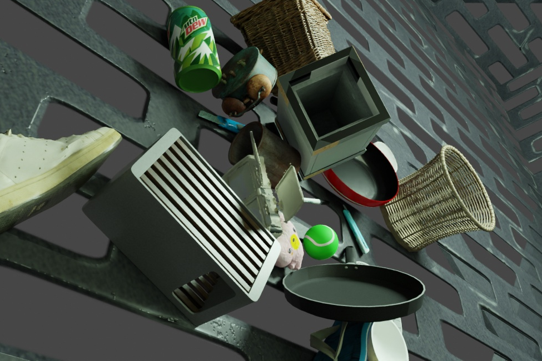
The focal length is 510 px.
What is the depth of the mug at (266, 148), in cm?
92.2
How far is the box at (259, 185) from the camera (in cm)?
79.4
